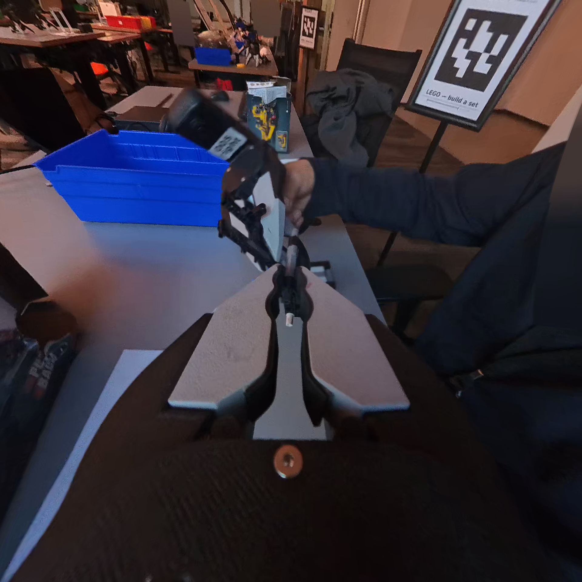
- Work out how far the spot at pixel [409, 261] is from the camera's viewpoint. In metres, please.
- 1.645 metres
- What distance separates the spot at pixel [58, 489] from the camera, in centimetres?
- 19.9 centimetres
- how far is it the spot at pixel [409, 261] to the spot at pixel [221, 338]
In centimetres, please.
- 177.8 centimetres
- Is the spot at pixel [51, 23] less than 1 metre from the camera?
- No
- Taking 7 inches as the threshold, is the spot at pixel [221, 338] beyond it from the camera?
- No
